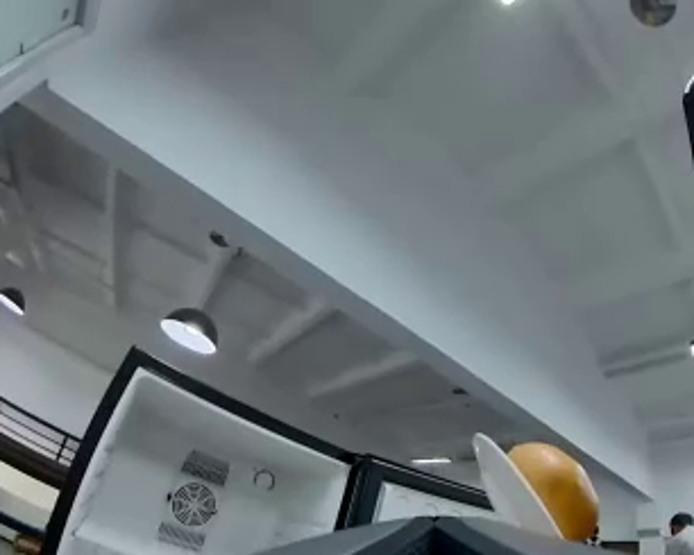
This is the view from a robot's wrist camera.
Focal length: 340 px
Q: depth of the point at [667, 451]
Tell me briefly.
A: 11 ft, roughly.
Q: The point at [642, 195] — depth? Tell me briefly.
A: 7 ft from the camera.
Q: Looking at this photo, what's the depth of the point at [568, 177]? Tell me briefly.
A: Looks like 8 ft.
